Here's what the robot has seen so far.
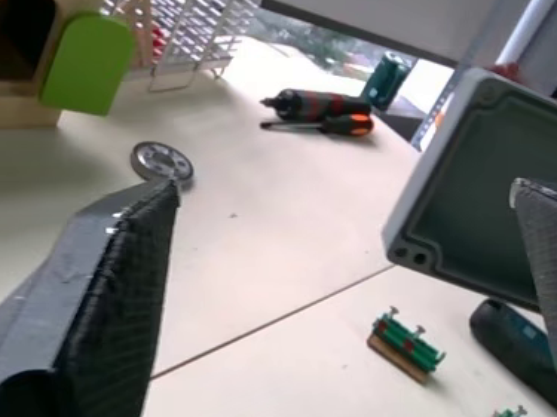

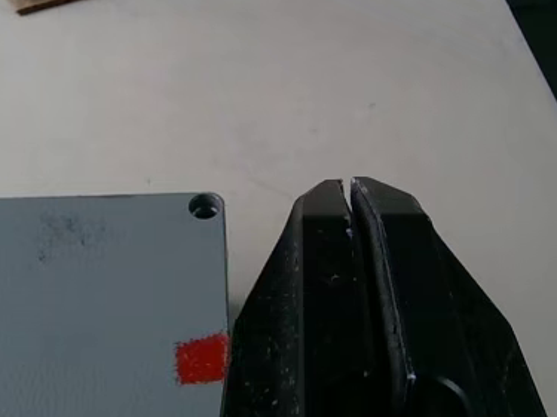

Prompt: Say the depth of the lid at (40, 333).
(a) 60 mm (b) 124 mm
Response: (b) 124 mm

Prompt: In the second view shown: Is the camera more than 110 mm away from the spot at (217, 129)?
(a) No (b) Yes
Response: (b) Yes

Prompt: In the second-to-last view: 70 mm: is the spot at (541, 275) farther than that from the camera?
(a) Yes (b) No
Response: (a) Yes

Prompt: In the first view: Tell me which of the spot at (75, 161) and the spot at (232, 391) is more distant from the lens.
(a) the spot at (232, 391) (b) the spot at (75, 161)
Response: (b) the spot at (75, 161)

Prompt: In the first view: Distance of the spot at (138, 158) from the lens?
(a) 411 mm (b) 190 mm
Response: (a) 411 mm

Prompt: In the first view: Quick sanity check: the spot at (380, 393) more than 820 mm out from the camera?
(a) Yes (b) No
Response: (b) No

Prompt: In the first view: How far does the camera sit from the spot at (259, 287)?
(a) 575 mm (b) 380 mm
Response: (b) 380 mm

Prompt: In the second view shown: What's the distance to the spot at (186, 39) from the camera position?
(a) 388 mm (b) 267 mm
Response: (b) 267 mm

